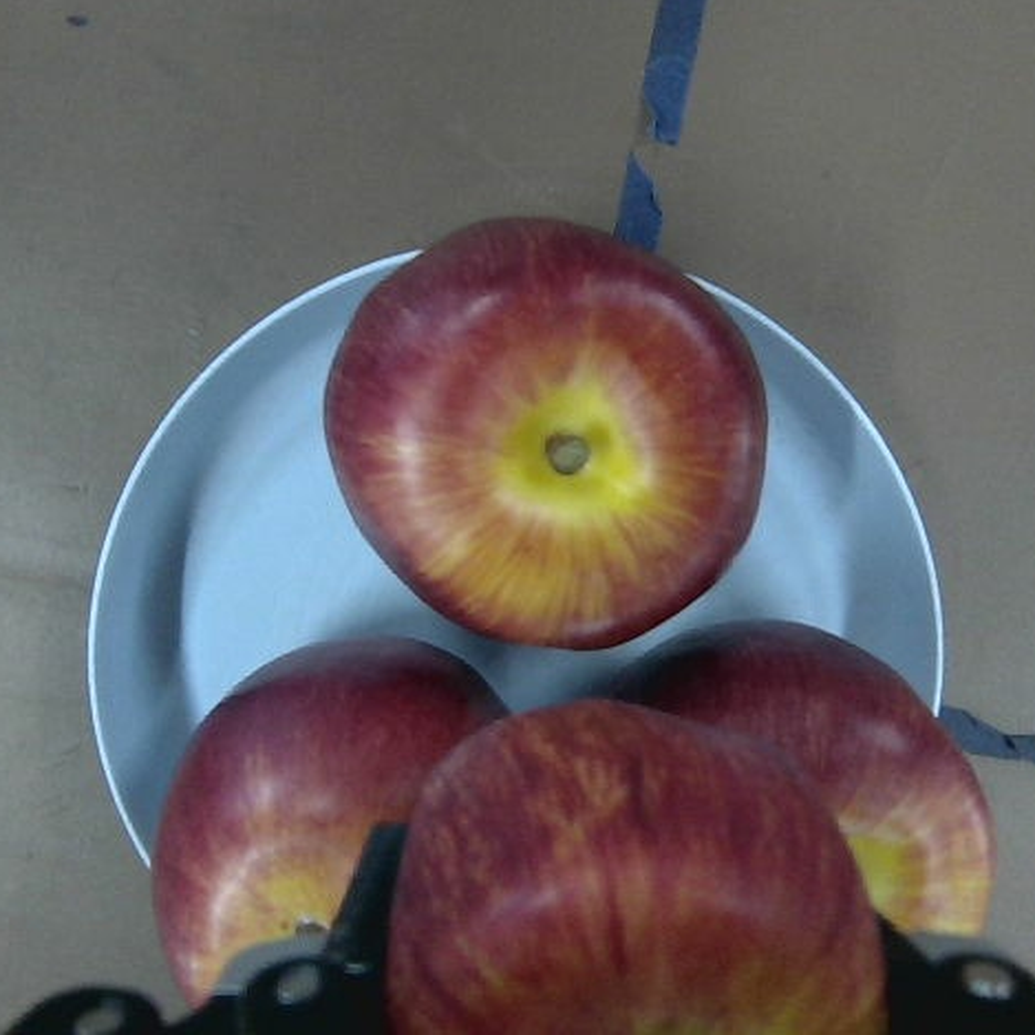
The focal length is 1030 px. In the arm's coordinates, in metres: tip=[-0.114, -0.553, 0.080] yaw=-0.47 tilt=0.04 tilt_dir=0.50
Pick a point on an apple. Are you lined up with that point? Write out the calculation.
Apple: pixel (636, 879)
Where the gripper would land: (555, 729)
Gap right in the image ≈ 0.002 m
Gap up in the image ≈ 0.022 m (measured parallel to the ground, though from here the point appears below the landing spot)
Image right, in the arm's axes = (cos(yaw), sin(yaw)) = (cos(-0.47), sin(-0.47)) = (0.892, -0.453)
Image up, in the arm's axes = (-sin(yaw), cos(yaw)) = (0.453, 0.892)
Move = gap right × image right + gap up × image up = 0.002 × (0.892, -0.453) + 0.022 × (0.453, 0.892) = (0.012, 0.019) m
Goal = tip + move = (-0.114, -0.553) + (0.012, 0.019) = (-0.102, -0.534) m
Distance to move = √(0.012² + 0.019²) = 0.022 m
Lined up (within 0.02 m)? 0.022 ≥ 0.02, so no
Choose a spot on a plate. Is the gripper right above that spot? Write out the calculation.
Plate: pixel (239, 552)
Where the gripper would land: (555, 729)
Gap right in the image ≈ -0.070 m
Gap up in the image ≈ 0.044 m
Image right, in the arm's axes = (cos(yaw), sin(yaw)) = (cos(-0.47), sin(-0.47)) = (0.892, -0.453)
Image up, in the arm's axes = (-sin(yaw), cos(yaw)) = (0.453, 0.892)
Move = gap right × image right + gap up × image up = -0.070 × (0.892, -0.453) + 0.044 × (0.453, 0.892) = (-0.043, 0.071) m
Goal = tip + move = (-0.114, -0.553) + (-0.043, 0.071) = (-0.157, -0.482) m
Distance to move = √((-0.043)² + 0.071²) = 0.083 m
Lined up (within 0.02 m)? 0.083 ≥ 0.02, so no
